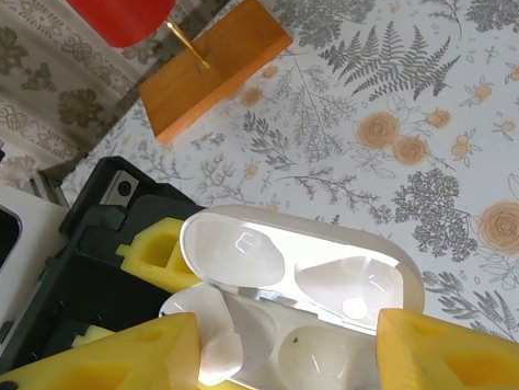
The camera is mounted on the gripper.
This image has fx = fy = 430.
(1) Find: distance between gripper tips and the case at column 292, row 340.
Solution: roughly 0.6 centimeters
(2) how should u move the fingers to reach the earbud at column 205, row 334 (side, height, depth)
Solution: left by 1.9 centimeters, down by 0.3 centimeters, forward by 0.2 centimeters
